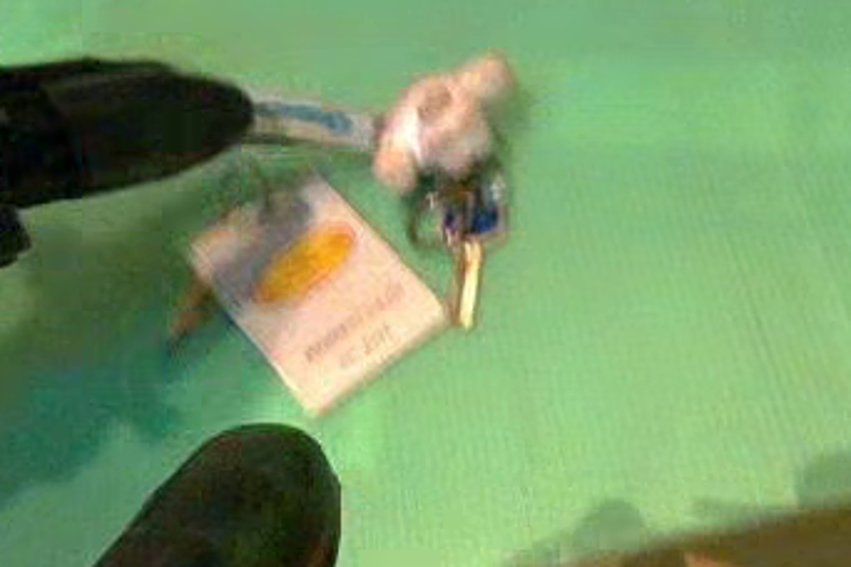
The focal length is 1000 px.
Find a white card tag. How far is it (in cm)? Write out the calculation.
Location: (319, 292)
Edges: (251, 338), (377, 236)
Size in pixels = √((377 - 251)² + (338 - 236)²) = 162 px
True size ≈ 5.0 cm
Distance = focal length × true size / size in pixels = 1000 × 5.0 / 162 = 30.9 cm
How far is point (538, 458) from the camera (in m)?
0.268
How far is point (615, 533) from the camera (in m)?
0.253
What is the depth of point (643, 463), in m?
0.261
